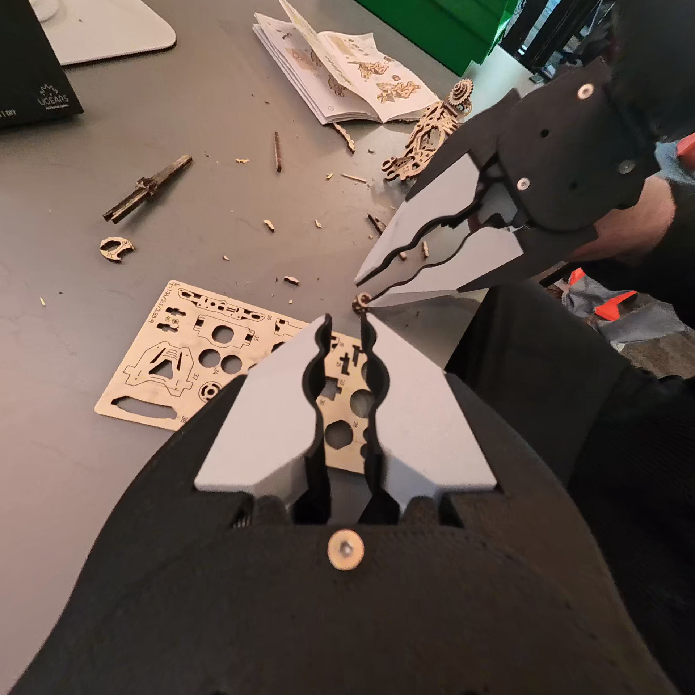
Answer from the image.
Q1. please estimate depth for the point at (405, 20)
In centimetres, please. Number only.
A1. 45.3

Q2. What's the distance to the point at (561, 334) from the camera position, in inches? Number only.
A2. 12.6

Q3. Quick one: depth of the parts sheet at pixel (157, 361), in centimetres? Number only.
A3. 17.2

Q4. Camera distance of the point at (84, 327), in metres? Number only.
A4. 0.169

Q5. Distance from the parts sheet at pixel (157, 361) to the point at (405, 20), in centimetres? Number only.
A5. 62.1

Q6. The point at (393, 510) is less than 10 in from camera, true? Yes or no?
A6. Yes.

